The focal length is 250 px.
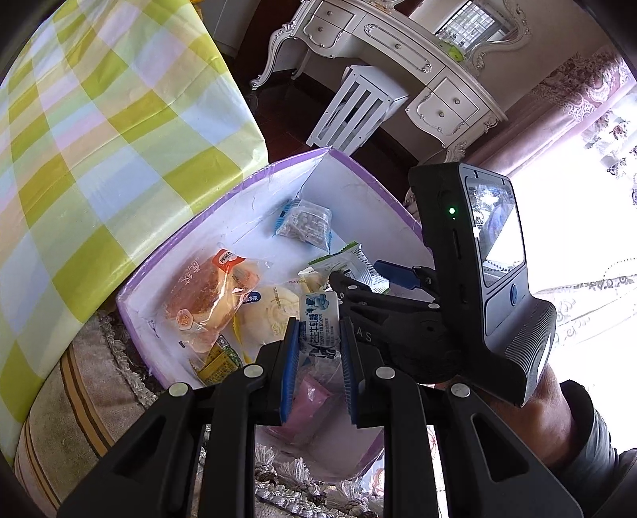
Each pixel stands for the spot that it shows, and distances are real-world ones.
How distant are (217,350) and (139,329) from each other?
0.322 feet

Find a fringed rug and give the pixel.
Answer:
(80, 418)

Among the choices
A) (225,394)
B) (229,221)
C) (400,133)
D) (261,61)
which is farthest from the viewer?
(400,133)

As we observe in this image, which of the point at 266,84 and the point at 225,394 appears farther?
the point at 266,84

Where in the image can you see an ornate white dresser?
(397,59)

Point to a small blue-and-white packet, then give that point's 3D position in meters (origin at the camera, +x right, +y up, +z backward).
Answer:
(319, 322), at (0.000, -0.029, -0.120)

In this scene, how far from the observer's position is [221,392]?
6.4 cm

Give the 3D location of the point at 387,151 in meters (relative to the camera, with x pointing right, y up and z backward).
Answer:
(0.476, 0.796, -1.538)

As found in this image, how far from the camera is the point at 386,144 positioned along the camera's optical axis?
1521 millimetres

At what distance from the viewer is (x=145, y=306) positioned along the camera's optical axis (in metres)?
0.182

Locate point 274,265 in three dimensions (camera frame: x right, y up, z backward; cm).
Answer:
(-5.8, -0.1, -31.7)

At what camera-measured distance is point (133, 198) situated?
0.133 metres

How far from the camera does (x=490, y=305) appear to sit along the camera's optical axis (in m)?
0.082

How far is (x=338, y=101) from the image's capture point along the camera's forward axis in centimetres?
91.7

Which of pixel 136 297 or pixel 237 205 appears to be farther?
pixel 237 205

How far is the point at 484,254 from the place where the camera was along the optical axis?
0.083 m

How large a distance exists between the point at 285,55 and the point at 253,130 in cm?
155.4

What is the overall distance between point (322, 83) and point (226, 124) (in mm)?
1686

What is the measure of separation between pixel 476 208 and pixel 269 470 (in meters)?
0.175

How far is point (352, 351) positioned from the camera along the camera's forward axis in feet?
0.299

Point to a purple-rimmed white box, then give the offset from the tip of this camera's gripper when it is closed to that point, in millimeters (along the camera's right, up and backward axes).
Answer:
(222, 207), offset (-87, 88, -75)
